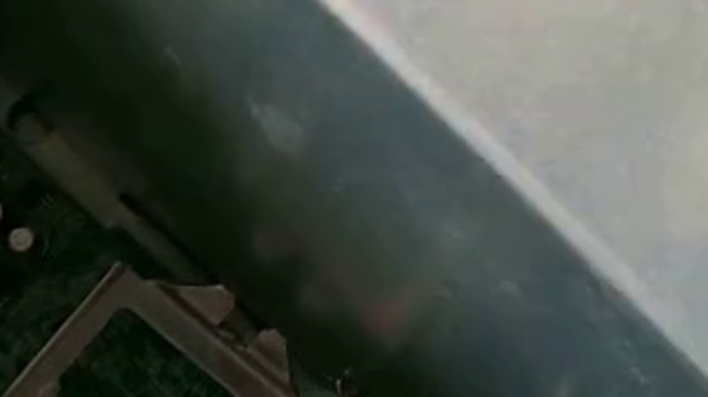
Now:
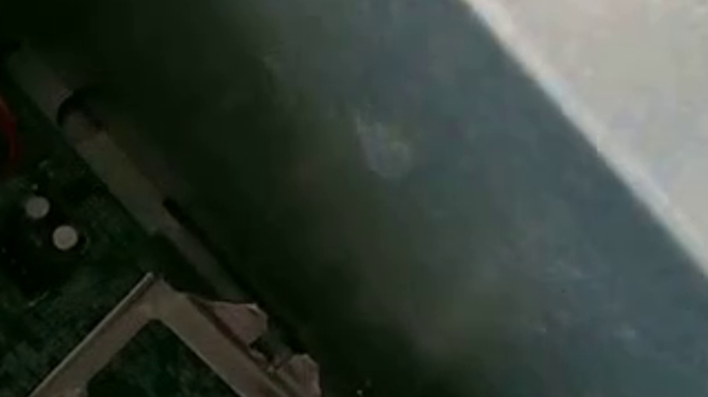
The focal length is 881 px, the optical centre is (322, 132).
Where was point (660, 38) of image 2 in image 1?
[496, 1]
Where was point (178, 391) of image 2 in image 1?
[148, 382]
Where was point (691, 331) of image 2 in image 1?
[556, 281]
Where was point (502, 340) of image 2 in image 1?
[419, 305]
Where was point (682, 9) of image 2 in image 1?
out of view
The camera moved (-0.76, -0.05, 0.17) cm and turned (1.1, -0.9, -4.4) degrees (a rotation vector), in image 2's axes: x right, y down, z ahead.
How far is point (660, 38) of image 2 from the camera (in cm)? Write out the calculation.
Match in image 1: (496, 1)
Lens distortion: small
Without the rotation = (496, 1) rotated by (-1.1, 0.9, 4.4) degrees = (519, 32)
Parallax in x = 519 - 660 = -141 px
Pixels from centre = 519 - 322 = 197 px
Depth = (focal length × move right - pixels from centre × move ahead) / parallax = (881 × (-0.76) - 197 × 0.17) / (-141) = (-669.56 - 33.49) / (-141) = -703.05 / (-141) = 5.0 cm
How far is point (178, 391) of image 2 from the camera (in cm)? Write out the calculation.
Match in image 1: (148, 382)
Lens distortion: small
Without the rotation = (148, 382) rotated by (-1.1, 0.9, 4.4) degrees = (142, 386)
Parallax in x = 142 - 178 = -36 px
Pixels from centre = 142 - 322 = -180 px
Depth = (focal length × move right - pixels from centre × move ahead) / parallax = (881 × (-0.76) - (-180) × 0.17) / (-36) = (-669.56 - (-30.6)) / (-36) = -638.96 / (-36) = 17.7 cm
